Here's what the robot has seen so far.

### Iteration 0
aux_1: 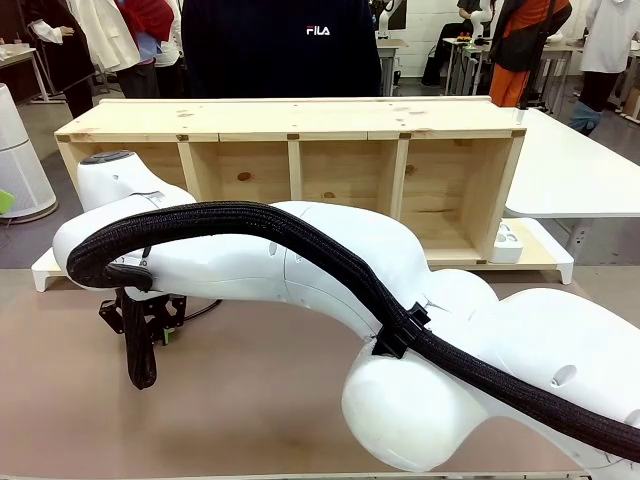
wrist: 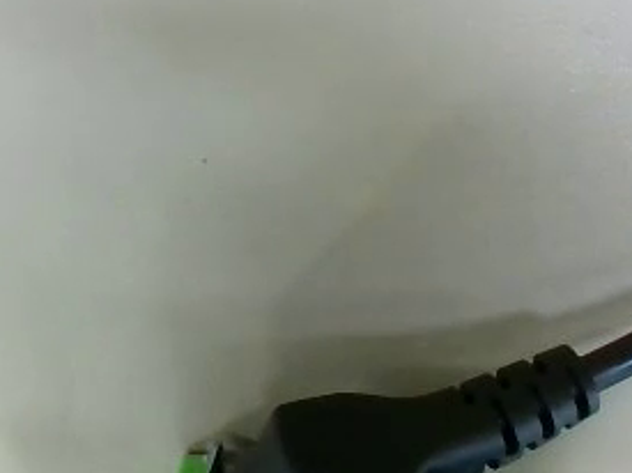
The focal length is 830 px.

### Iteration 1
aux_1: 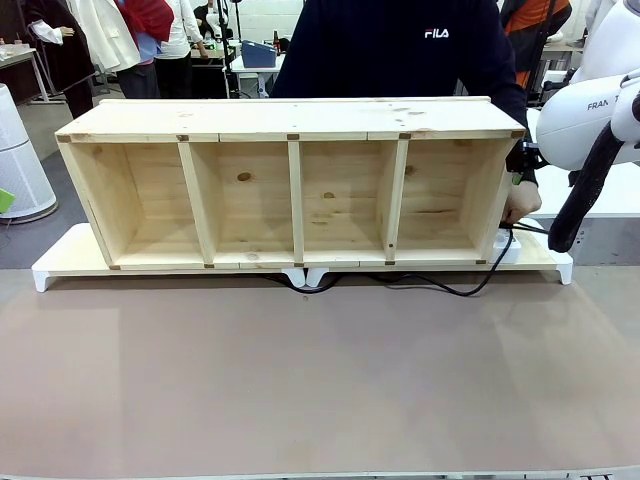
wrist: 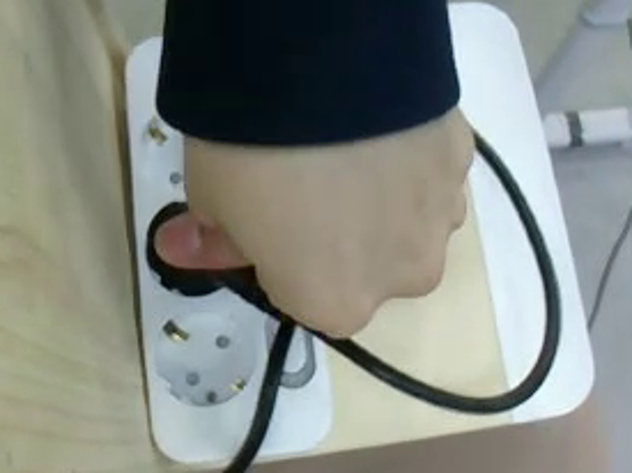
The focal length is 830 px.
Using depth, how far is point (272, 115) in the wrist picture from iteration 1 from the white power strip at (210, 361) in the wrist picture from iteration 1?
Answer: Around 12.7 centimeters.
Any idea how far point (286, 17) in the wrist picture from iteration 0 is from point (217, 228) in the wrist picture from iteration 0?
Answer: 3.7 centimeters or so.
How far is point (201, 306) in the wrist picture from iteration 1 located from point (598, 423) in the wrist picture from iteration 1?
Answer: Somewhere around 21.6 centimeters.
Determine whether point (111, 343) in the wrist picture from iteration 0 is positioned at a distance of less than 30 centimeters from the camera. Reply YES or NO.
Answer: YES.
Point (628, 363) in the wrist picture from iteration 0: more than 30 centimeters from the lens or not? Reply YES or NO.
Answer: NO.
